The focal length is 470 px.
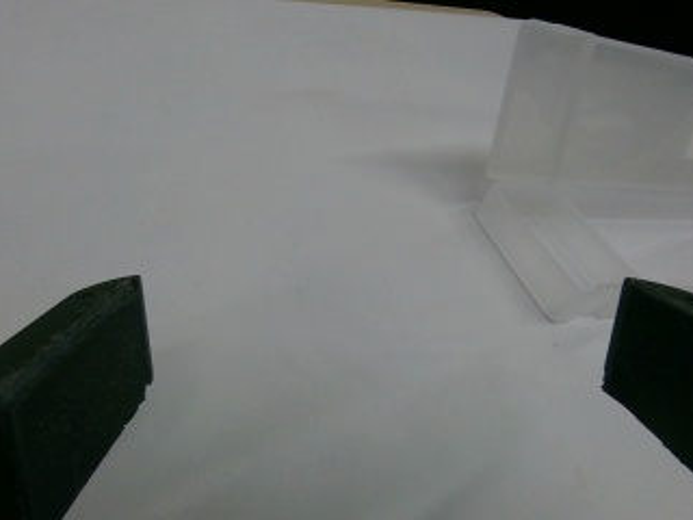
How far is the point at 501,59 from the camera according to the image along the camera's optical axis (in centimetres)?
46.6

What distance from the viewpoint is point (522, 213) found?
0.833ft

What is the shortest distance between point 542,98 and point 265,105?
0.15 m

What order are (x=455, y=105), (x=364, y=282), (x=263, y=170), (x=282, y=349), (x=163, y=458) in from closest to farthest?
(x=163, y=458) → (x=282, y=349) → (x=364, y=282) → (x=263, y=170) → (x=455, y=105)

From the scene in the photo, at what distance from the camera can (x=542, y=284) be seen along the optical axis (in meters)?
0.21

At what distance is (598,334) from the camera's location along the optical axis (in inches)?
8.17

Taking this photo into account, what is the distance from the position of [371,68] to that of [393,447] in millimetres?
298

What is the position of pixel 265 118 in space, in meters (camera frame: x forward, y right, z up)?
(0.269, -0.047, 0.081)

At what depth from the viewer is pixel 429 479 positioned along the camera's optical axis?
14.0cm

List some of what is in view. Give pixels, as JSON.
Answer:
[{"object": "clear case", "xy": [635, 185]}]

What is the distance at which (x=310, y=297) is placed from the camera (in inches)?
7.07

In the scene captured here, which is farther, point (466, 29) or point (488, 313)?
point (466, 29)

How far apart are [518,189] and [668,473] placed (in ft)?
0.48

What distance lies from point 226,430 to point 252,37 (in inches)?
11.98

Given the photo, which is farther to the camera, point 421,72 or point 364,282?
point 421,72

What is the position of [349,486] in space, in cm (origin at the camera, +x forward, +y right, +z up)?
(13.3, 0.1, -6.4)

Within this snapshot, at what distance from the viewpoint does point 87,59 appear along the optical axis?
0.27m

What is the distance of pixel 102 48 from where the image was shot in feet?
0.93
